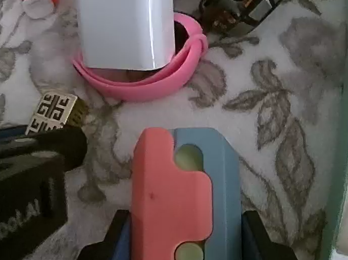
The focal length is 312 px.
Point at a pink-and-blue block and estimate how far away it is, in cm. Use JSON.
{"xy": [178, 214], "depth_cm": 10.6}
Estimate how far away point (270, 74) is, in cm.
14.2
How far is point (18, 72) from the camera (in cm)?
16.4
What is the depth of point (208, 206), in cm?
10.7
